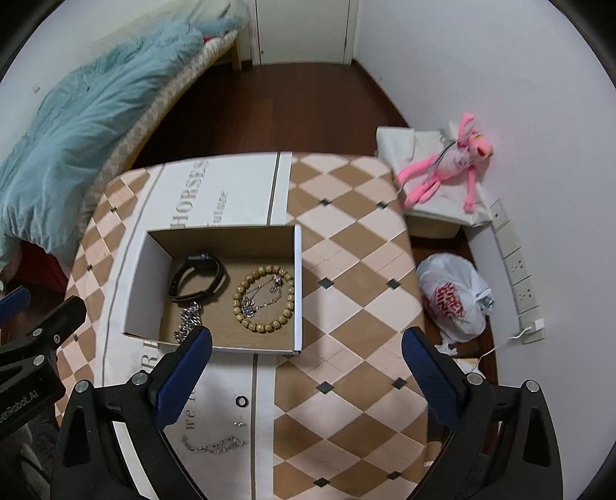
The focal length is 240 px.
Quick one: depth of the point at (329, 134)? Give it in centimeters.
110 centimeters

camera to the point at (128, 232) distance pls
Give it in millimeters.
307 millimeters

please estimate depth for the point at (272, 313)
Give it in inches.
10 inches

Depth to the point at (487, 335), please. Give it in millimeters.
607 millimeters

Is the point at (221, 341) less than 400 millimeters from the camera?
yes

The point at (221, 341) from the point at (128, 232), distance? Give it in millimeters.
245 millimeters

